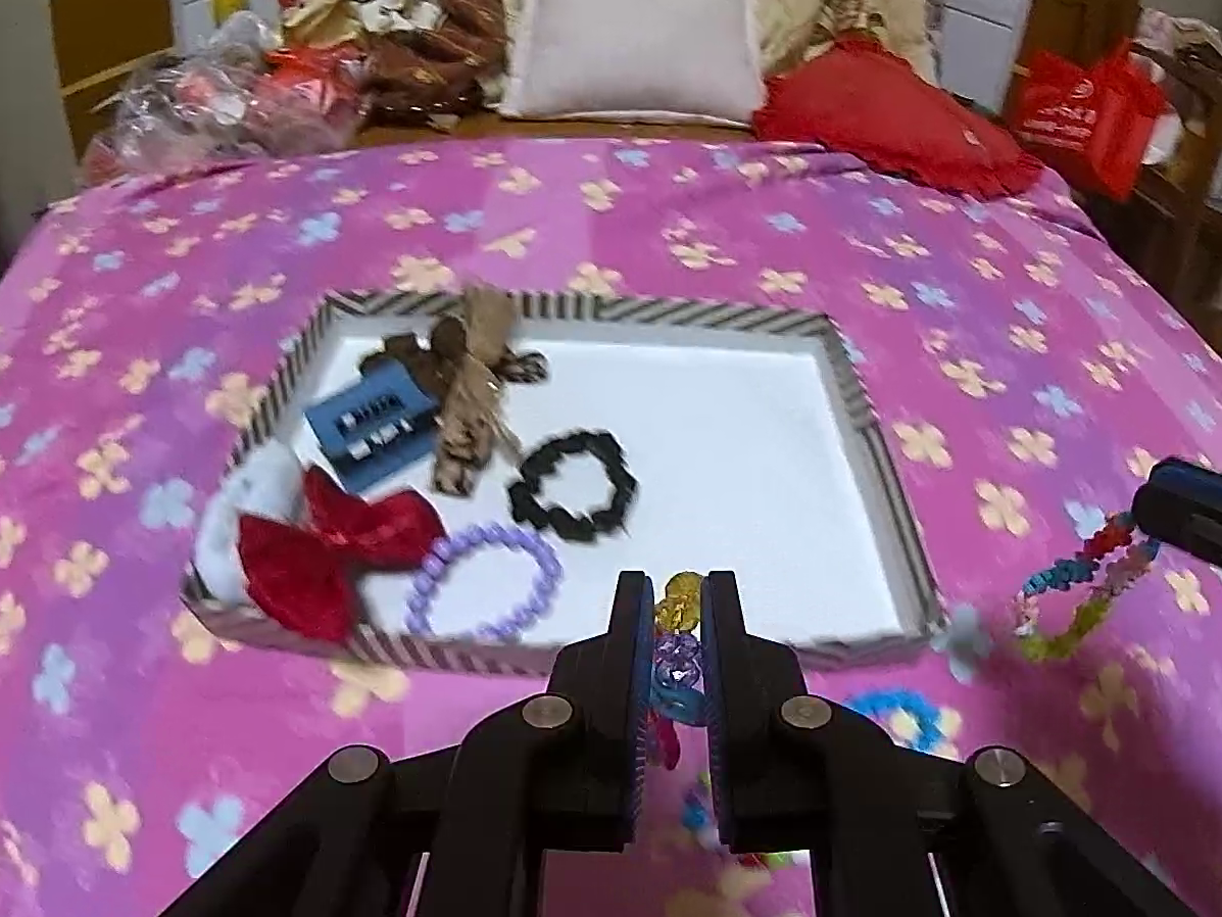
- the black scrunchie vs the striped tray closest: black scrunchie
- depth to the white pillow at 625,35 (centimetres): 82
- the black scrunchie span across (centimetres): 6
